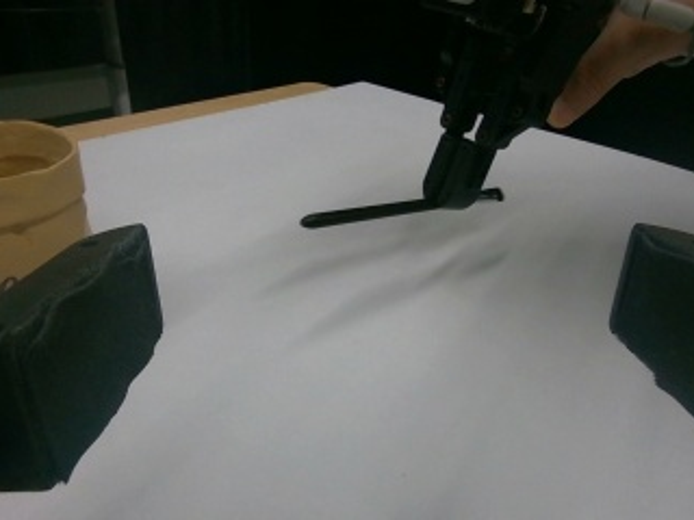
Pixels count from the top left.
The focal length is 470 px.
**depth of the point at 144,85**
1.988 meters

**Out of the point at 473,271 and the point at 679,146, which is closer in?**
The point at 473,271

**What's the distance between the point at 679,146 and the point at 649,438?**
0.715 meters

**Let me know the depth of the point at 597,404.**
0.211 meters

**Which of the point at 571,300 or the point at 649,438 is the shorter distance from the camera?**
The point at 649,438

